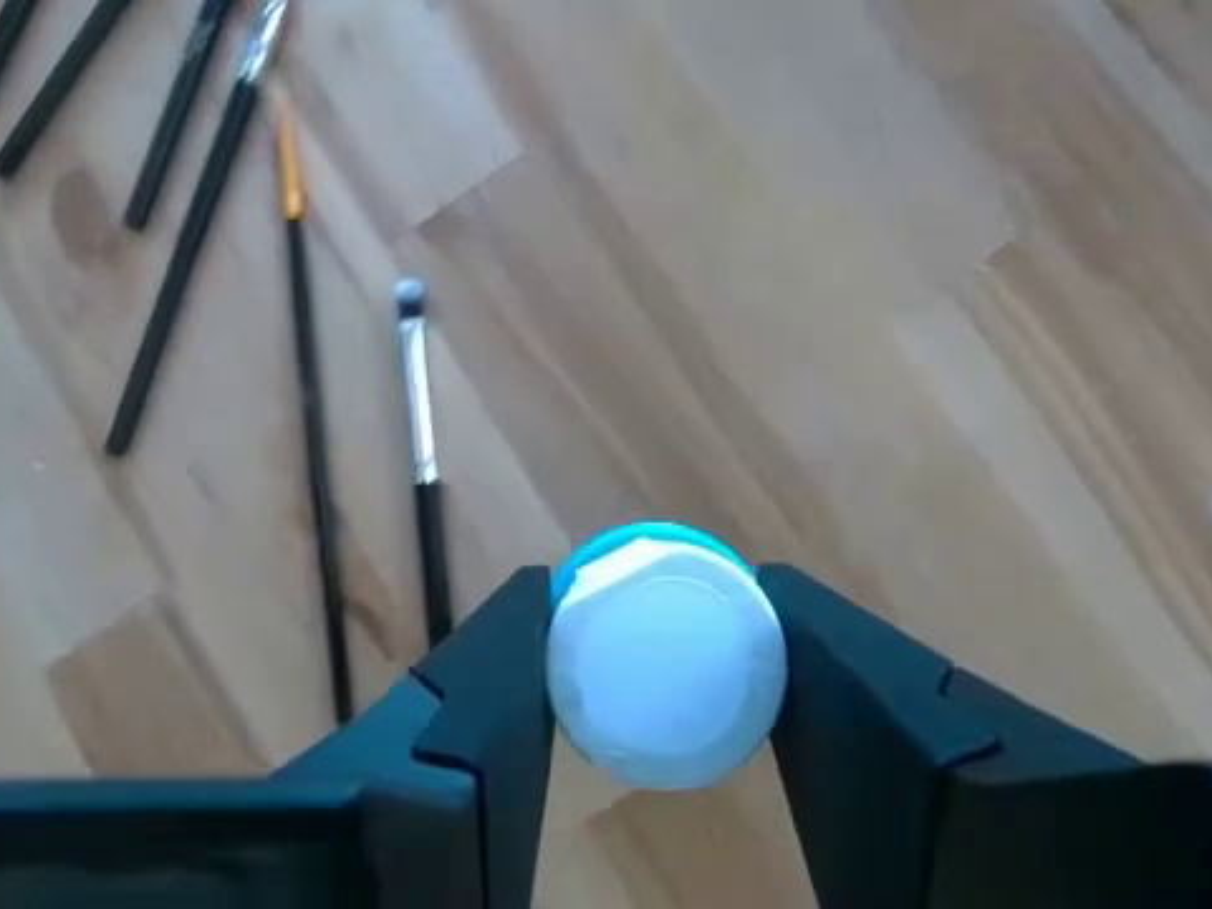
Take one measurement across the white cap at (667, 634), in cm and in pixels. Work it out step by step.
Real span ~ 2.7 cm
Endpoints: (667, 541), (667, 789)
Span in pixels = 789 - 541 = 248 px
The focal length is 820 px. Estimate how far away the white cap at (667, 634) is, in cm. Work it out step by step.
Depth = focal length * real span / span in pixels = 820 * 2.7 / 248 = 8.9 cm
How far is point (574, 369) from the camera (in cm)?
19.8
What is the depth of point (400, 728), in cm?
6.3
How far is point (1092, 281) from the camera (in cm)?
18.4
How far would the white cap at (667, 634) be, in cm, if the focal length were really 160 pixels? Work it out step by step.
Depth = focal length * real span / span in pixels = 160 * 2.7 / 248 = 1.7 cm
